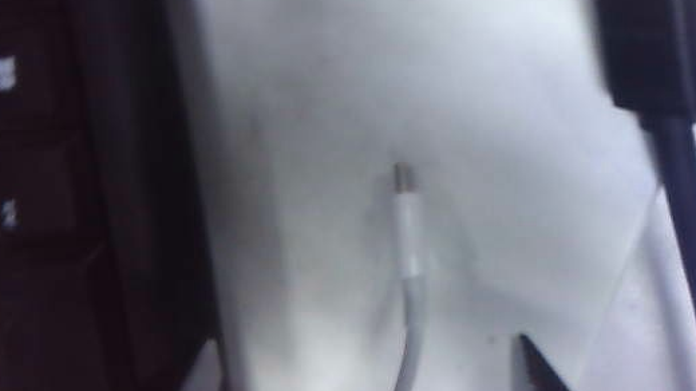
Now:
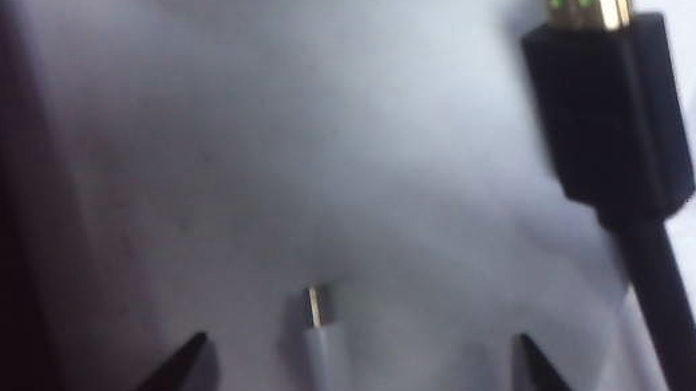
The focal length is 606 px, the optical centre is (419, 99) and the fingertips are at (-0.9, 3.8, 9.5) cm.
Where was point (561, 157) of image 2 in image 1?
[613, 69]
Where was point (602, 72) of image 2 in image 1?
out of view
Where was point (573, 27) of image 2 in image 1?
out of view
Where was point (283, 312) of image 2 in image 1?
[374, 187]
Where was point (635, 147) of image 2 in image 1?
[673, 57]
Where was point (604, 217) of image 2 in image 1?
[644, 121]
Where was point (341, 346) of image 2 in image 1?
[420, 214]
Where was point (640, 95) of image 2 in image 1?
[682, 16]
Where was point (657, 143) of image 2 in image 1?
[692, 55]
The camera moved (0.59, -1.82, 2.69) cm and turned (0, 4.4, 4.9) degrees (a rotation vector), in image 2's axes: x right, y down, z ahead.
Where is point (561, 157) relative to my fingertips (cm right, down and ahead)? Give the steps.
In image 1: (613, 69)
Lens distortion: small
With the camera's turn undone = (613, 69) rotated by (0, -4.4, -4.9) degrees = (560, 55)
Disparity in y = 55 - 157 = -102 px
Pixels from centre = 55 - 99 = -44 px
Depth = (focal length × move down - pixels from centre × move ahead) / disparity = (606 × (-1.82) - (-44) × 2.69) / (-102) = (-1102.92 - (-118.36)) / (-102) = -984.56 / (-102) = 9.7 cm
Right of the camera = (x - centre x) × depth / focal length = (561 - 419) × 9.7 / 606 = 2.3 cm
Down from the camera = (y - centre y) × depth / focal length = (157 - 99) × 9.7 / 606 = 0.9 cm
From the fingertips = (right, down, depth) - fingertips = (2.3, 0.9, 9.7) - (-0.9, 3.8, 9.5) = (3.2, -2.9, 0.2) cm
Between the fingers? no
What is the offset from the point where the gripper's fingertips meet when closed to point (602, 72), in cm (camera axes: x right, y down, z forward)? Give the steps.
In image 1: out of view, so can't triangulate
Estimated depth ≈ 8.6 cm
Right of the camera = (x - centre x) × depth / focal length = (602 - 419) × 8.6 / 606 = 2.6 cm
Down from the camera = (y - centre y) × depth / focal length = (72 - 99) × 8.6 / 606 = -0.4 cm
From the fingertips = (right, down, depth) - fingertips = (2.6, -0.4, 8.6) - (-0.9, 3.8, 9.5) = (3.5, -4.2, -0.9) cm
Between the fingers? no
